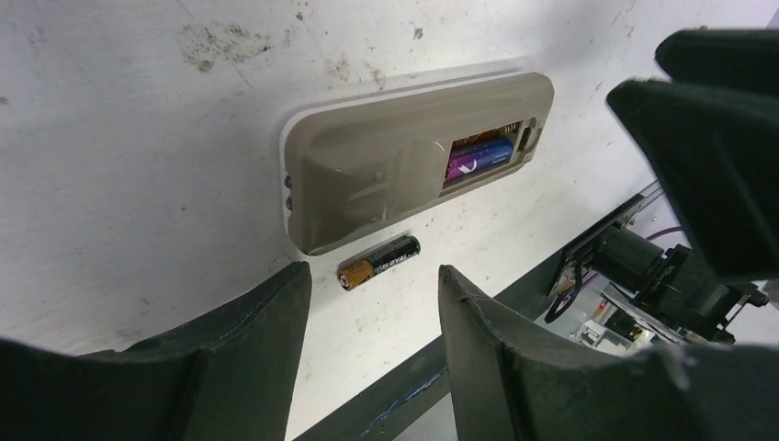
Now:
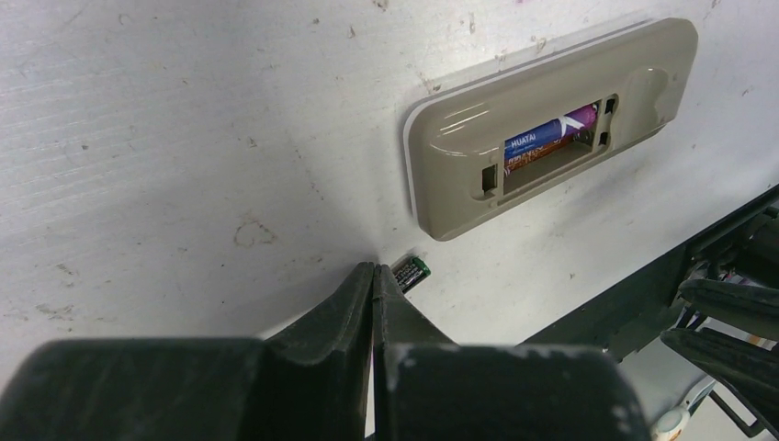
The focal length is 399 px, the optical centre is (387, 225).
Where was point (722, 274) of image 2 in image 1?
[584, 270]
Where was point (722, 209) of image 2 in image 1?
[589, 222]
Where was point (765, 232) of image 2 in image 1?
[613, 239]
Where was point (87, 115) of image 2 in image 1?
[189, 182]
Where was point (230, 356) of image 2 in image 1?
on the gripper
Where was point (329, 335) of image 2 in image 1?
on the gripper
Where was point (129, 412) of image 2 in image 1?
on the gripper
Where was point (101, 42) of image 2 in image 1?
[213, 130]
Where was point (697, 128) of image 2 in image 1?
[580, 168]
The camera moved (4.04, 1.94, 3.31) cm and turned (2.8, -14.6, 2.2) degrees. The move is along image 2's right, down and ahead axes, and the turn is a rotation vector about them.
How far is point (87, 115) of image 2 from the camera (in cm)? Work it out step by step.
Match in image 1: (189, 182)
Lens distortion: small
Corrected for the turn = (189, 182) rotated by (-2.8, 14.6, -2.2) degrees = (303, 210)
Shift in x = 303 - 87 = 216 px
Pixels from centre = 303 - 387 = -84 px
Depth = (focal length * move right - pixels from centre * move ahead) / shift = (399 * 4.04 - (-84) * 3.31) / 216 = (1611.96 - (-278.04)) / 216 = 1890 / 216 = 8.8 cm
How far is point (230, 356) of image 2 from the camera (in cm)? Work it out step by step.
Match in image 1: it moves with the camera, so can't triangulate
Depth by eye ~ 3.3 cm
